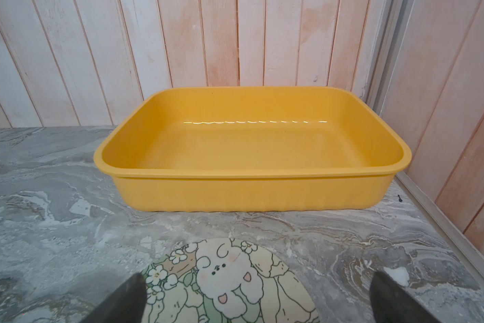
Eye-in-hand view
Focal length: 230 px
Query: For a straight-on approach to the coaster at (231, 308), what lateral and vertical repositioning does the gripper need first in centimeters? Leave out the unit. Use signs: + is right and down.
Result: (-2.7, 10.6)
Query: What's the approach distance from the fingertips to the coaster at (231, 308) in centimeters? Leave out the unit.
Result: 5.7
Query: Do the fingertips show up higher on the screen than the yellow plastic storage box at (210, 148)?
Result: no
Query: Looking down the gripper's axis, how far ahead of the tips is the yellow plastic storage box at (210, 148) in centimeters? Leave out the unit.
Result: 28.8
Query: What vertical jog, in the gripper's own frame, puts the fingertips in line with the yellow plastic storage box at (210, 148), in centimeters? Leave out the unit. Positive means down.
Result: 7.5
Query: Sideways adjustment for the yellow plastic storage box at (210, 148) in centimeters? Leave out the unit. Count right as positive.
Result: -9.0
